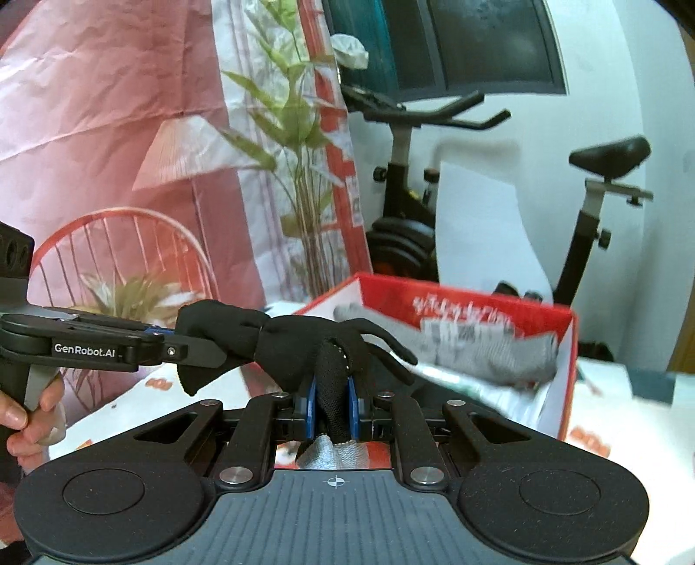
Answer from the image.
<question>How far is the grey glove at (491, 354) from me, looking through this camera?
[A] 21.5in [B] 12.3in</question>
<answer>B</answer>
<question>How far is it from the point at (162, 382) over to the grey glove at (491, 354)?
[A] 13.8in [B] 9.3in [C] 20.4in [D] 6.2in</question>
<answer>C</answer>
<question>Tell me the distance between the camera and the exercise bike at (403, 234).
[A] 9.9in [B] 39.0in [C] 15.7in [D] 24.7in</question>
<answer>B</answer>
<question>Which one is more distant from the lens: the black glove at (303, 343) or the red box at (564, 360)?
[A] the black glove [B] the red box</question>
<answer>B</answer>
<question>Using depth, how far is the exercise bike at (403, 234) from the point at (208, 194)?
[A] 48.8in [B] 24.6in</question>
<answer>B</answer>
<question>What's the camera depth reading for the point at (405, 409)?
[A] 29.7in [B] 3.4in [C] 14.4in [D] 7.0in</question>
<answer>B</answer>
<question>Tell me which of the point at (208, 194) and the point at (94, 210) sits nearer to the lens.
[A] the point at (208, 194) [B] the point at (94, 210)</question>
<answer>B</answer>
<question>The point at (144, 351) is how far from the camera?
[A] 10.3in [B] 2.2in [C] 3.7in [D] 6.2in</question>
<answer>D</answer>
